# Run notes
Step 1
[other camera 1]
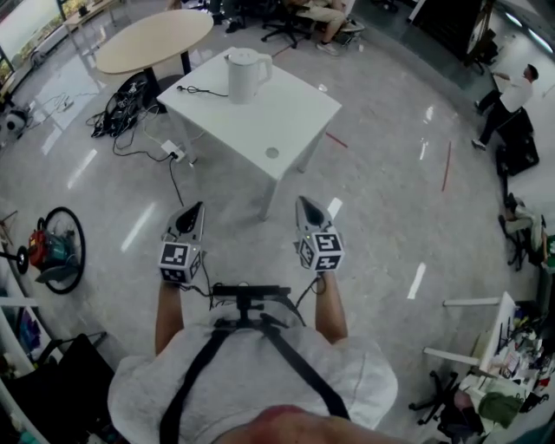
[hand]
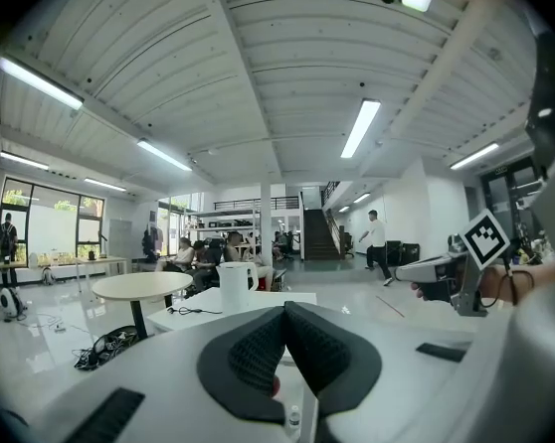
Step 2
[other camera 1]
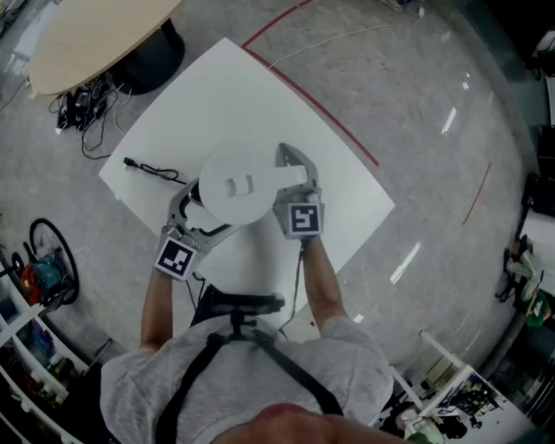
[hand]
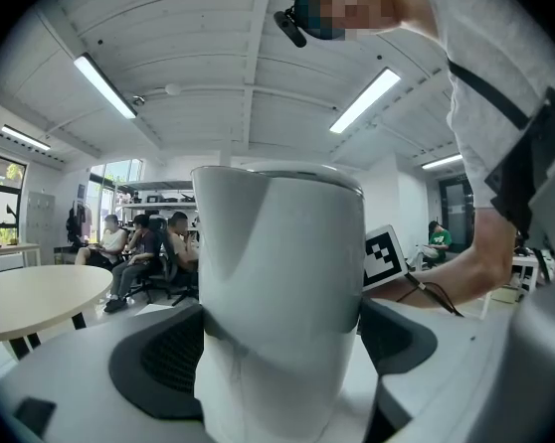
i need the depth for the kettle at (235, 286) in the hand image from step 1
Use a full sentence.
The scene depth at the kettle at (235, 286) in the hand image from step 1 is 0.54 m.

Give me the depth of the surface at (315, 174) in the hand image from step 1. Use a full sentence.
The scene depth at the surface at (315, 174) in the hand image from step 1 is 2.87 m.

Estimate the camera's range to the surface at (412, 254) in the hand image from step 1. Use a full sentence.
The distance from the camera to the surface at (412, 254) in the hand image from step 1 is 2.19 m.

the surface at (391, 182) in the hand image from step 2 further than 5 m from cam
Nope

